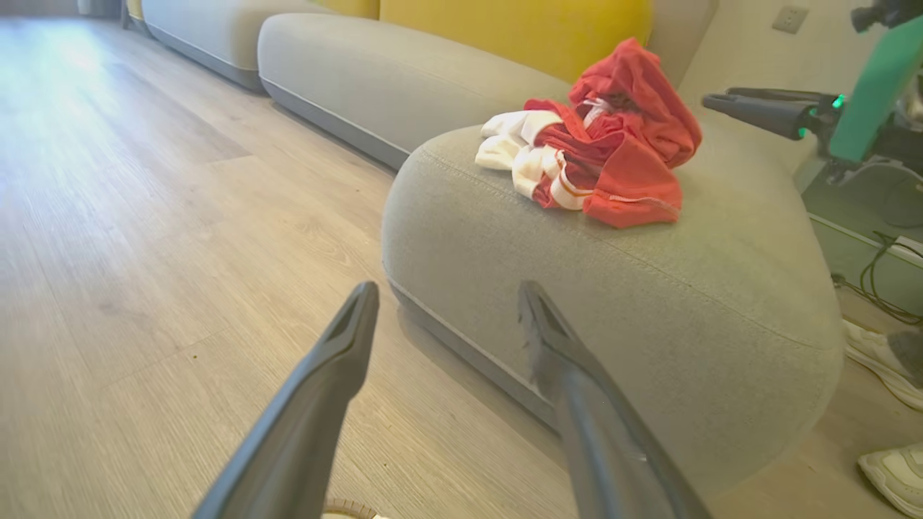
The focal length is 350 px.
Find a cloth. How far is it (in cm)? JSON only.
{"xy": [591, 152], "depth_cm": 37.2}
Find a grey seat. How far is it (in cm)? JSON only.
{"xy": [696, 300], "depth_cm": 33.0}
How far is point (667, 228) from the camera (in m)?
0.369
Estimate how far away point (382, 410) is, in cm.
52.8
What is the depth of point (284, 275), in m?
0.709
